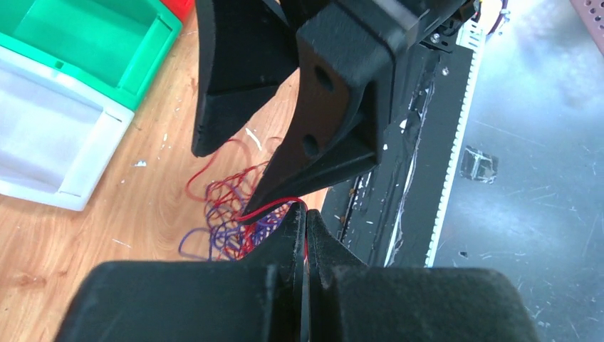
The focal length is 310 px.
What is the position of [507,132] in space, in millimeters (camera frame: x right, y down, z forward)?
(301, -63, 458)

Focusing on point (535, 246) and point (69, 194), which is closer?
point (69, 194)

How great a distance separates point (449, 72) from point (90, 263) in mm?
531

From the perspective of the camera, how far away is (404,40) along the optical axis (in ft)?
0.23

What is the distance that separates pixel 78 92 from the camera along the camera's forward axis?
29.7 cm

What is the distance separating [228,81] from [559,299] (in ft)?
1.78

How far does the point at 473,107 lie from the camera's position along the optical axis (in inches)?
17.81

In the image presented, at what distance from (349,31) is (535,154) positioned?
0.52 meters

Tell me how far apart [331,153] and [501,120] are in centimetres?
42.8

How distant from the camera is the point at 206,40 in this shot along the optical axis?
129 millimetres

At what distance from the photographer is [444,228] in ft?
1.38

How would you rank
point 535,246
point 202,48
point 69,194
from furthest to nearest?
point 535,246 > point 69,194 > point 202,48

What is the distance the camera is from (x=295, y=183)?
0.484 ft

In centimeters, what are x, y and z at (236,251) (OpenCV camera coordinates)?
(-8.5, 9.4, 37.1)

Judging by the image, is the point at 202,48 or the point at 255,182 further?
the point at 255,182

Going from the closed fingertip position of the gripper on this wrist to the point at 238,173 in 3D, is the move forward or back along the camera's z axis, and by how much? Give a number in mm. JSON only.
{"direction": "forward", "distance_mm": 234}

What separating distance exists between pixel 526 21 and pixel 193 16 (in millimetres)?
513

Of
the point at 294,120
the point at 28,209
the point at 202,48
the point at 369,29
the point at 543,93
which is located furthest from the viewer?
the point at 543,93

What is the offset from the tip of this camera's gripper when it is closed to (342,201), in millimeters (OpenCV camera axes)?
(48, 18, 263)

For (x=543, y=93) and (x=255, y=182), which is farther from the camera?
(x=543, y=93)

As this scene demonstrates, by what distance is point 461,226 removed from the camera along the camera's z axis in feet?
1.40

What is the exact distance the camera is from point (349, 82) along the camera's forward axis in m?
0.07

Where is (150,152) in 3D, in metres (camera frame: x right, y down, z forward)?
(-0.188, -0.026, 0.368)

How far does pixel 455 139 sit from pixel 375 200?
0.496 ft

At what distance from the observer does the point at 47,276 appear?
1.094ft

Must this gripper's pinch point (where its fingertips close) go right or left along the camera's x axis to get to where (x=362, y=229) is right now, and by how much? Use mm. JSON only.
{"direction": "right", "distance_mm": 73}

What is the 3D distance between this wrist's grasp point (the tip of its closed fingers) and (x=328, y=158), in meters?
0.03
